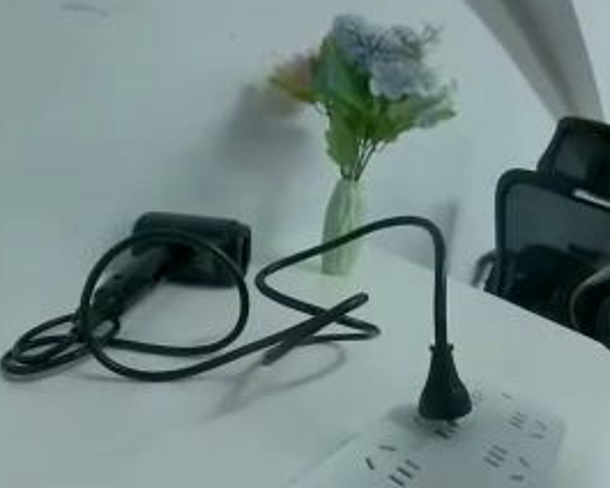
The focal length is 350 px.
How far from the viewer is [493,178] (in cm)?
110.0

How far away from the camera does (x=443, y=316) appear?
0.517 feet

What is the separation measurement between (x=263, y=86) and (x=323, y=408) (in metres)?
0.45

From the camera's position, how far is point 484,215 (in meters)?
1.12

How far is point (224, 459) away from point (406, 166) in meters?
0.73

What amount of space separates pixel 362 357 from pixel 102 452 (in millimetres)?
199

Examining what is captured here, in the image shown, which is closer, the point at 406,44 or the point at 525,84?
the point at 406,44

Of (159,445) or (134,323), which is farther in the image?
(134,323)

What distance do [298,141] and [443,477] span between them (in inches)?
20.67

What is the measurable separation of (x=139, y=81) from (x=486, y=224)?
111.4cm

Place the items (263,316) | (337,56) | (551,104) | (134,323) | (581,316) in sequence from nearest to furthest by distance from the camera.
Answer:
(581,316)
(134,323)
(263,316)
(337,56)
(551,104)

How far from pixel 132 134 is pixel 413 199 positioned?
607mm

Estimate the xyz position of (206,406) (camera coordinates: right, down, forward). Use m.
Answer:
(-0.066, 0.096, 0.206)

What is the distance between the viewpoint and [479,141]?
0.97m

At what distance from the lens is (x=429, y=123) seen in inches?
16.63

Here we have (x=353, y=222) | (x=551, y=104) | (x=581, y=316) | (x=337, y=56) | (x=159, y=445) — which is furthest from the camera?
(x=551, y=104)

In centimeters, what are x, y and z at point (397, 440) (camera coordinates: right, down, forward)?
(4.1, 9.3, 14.3)

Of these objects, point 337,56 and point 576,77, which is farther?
point 576,77

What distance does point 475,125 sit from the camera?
927mm

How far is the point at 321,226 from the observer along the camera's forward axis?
641mm

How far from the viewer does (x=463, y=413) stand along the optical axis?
0.14m

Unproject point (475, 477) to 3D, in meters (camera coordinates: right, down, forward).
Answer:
(0.072, 0.102, 0.116)

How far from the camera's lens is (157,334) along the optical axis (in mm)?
287
